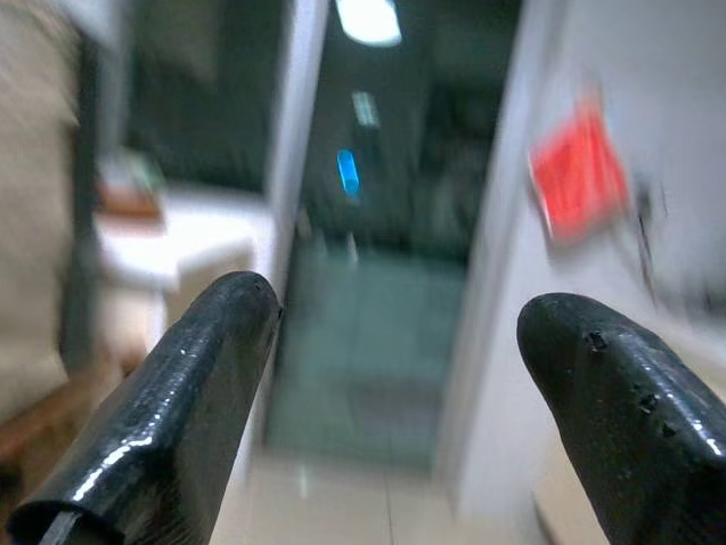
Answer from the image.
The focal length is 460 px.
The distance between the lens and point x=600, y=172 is 99.5 centimetres.
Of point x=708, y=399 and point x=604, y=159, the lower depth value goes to point x=708, y=399.
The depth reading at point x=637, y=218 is 100.1 centimetres.
